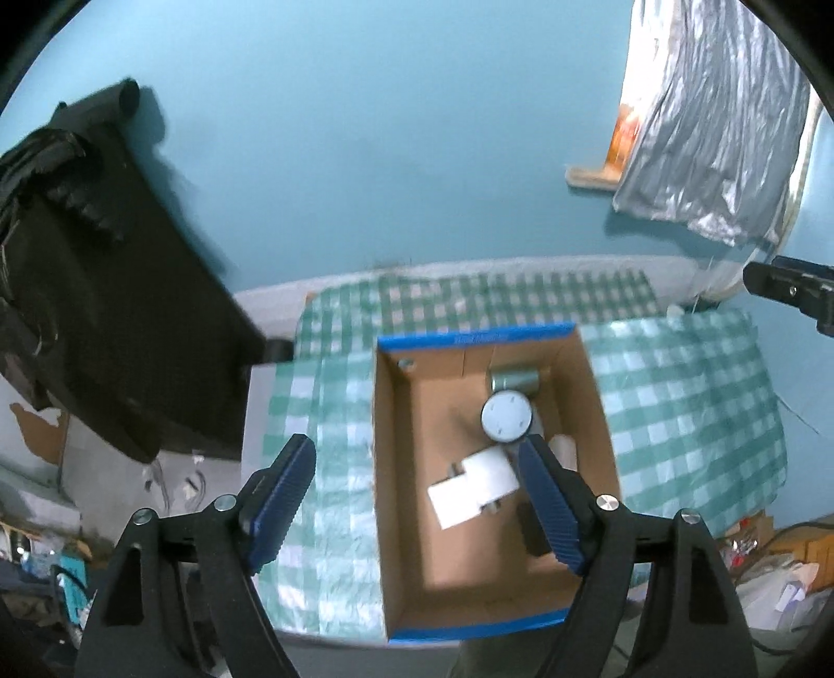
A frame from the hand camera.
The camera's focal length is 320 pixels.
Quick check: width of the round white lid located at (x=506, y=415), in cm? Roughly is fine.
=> approx. 6 cm
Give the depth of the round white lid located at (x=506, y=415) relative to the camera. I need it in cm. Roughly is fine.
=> approx. 35 cm
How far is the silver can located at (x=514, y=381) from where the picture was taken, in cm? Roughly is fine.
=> approx. 37 cm
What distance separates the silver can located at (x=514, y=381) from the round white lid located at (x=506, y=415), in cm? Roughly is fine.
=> approx. 5 cm
